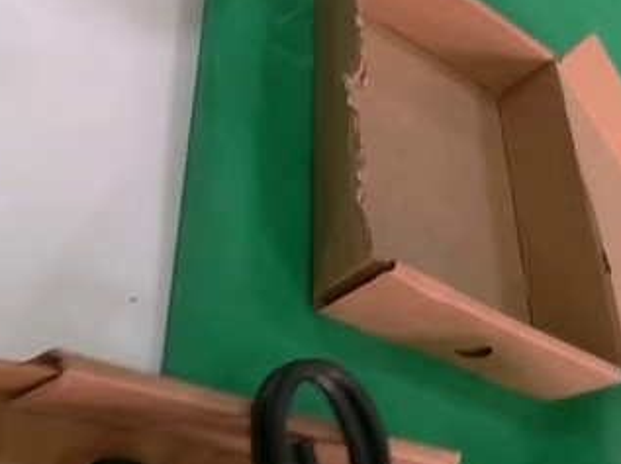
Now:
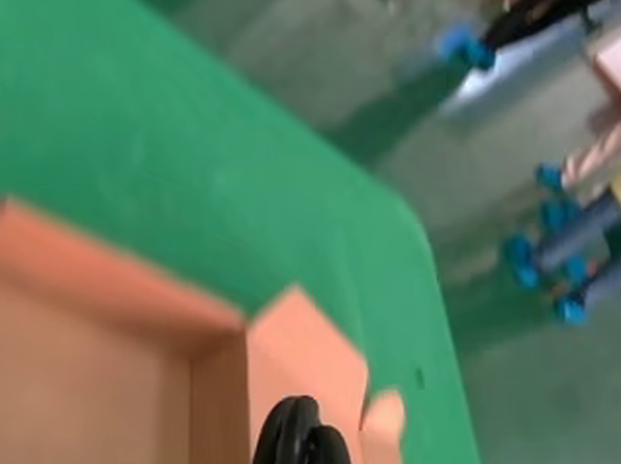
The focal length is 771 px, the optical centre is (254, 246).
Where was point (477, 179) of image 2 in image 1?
out of view
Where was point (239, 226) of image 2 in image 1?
[514, 1]
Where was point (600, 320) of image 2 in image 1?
out of view
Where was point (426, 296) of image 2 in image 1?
out of view
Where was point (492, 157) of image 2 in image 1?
out of view
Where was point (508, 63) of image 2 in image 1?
out of view
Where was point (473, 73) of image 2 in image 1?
out of view
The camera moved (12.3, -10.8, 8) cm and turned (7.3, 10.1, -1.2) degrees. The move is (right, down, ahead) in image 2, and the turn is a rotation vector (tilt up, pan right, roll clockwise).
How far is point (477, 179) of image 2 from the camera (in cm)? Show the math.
Same point in image 1: out of view, so can't triangulate
Estimated depth: about 376.8 cm
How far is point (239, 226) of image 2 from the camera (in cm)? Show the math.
Same point in image 1: (514, 1)
Lens distortion: small
With the camera's turn undone = (514, 1) rotated by (-7.3, -10.1, 1.2) degrees = (368, 117)
Disparity in x = 368 - 239 = 129 px
Pixels from centre = 368 - 254 = 114 px
Depth = (focal length * move right - pixels from centre * move ahead) / disparity = (771 * 12.3 - 114 * 8) / 129 = (9483.3 - 912) / 129 = 8571.3 / 129 = 66.4 cm
